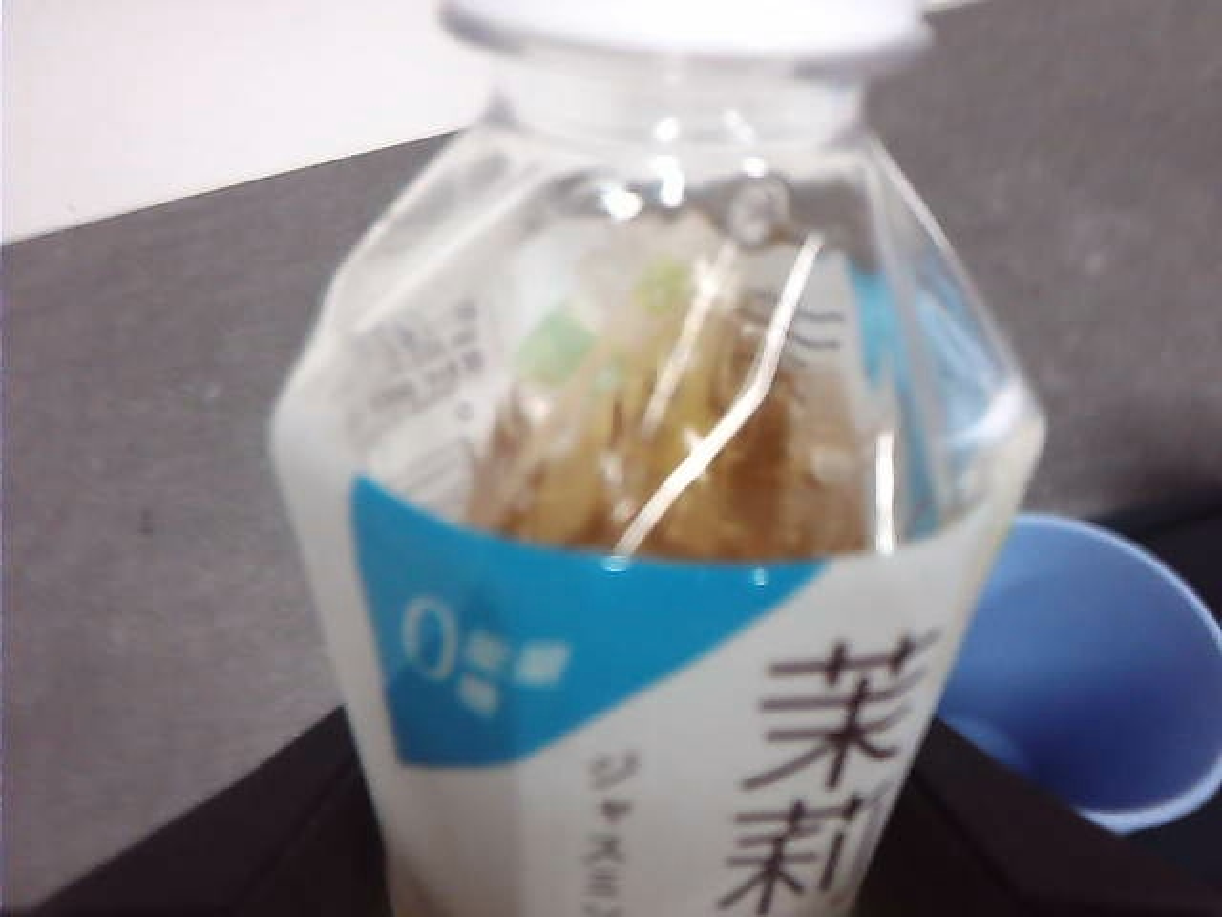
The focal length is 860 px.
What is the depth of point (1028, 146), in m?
0.537
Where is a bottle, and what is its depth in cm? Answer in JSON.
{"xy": [701, 658], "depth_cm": 5.8}
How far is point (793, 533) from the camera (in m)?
0.249
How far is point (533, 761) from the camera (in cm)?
6.1
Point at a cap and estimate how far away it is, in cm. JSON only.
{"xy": [884, 33], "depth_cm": 60.7}
